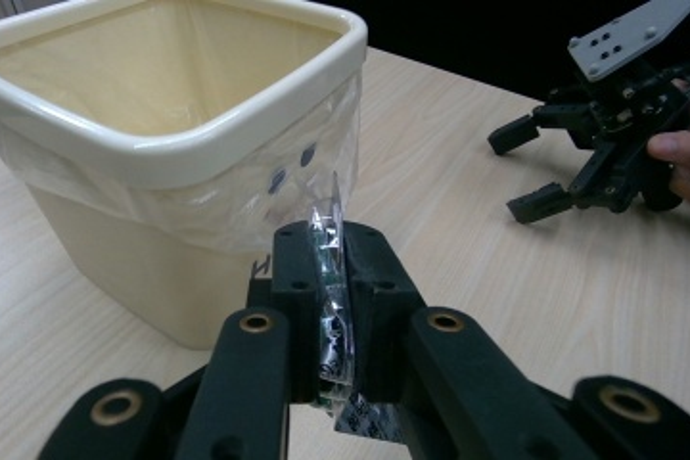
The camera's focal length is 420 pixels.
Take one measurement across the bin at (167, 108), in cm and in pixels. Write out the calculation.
True size ≈ 16.7 cm
Edge pixels: (14, 174), (355, 174)
Size in the image = 355 - 14 = 341 px
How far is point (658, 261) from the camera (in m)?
0.318
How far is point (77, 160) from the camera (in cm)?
15.2
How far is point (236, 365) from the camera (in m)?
0.062
